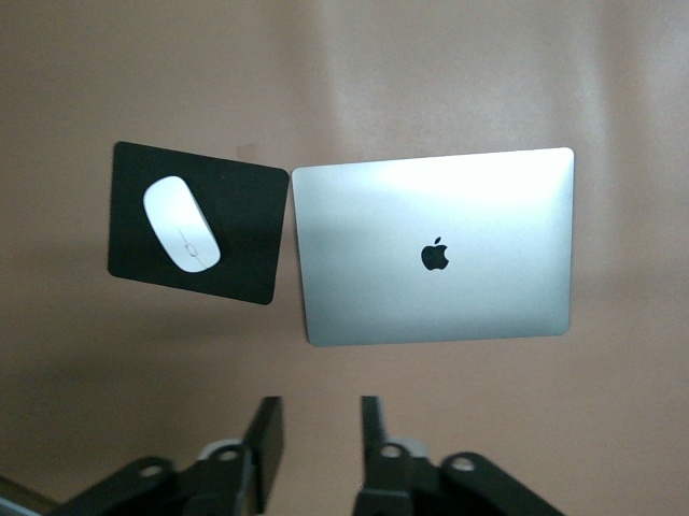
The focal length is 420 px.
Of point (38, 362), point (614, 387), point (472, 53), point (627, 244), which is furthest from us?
point (38, 362)

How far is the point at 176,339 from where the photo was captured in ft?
1.700

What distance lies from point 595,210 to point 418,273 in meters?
0.205

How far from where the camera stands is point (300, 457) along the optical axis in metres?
0.540

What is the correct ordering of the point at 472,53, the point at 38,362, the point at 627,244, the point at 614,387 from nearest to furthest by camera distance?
the point at 472,53
the point at 627,244
the point at 614,387
the point at 38,362

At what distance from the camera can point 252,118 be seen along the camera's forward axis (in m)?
0.458

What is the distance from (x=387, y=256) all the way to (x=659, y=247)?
30.0 centimetres

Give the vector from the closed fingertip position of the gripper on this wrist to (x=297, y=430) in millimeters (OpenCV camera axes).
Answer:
(-54, 153, 368)

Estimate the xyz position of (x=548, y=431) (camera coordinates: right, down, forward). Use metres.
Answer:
(0.247, 0.209, 0.510)

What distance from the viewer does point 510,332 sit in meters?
0.485

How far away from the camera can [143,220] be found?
488 millimetres

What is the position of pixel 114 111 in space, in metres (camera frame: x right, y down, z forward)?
(-0.263, -0.171, 0.466)

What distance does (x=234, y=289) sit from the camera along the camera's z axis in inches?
19.67

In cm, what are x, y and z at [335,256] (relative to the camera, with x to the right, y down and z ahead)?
(-1.4, -0.7, 47.8)

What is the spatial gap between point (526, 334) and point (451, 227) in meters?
0.157

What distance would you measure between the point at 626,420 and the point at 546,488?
130 millimetres

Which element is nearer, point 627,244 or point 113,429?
point 627,244

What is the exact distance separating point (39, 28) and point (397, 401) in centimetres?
58.8

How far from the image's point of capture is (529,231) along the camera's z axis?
459 mm

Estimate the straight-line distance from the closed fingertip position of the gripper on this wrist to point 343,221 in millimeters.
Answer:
324

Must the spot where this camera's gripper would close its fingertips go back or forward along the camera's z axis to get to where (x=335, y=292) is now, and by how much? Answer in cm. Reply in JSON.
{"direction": "forward", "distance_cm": 32.3}

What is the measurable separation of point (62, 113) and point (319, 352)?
404 millimetres

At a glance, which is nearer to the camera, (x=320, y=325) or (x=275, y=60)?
(x=275, y=60)

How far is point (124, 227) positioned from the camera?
1.613ft

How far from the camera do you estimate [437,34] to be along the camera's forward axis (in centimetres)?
42.8

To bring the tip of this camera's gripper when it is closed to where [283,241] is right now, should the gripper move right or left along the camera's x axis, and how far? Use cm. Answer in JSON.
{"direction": "left", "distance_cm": 6.4}
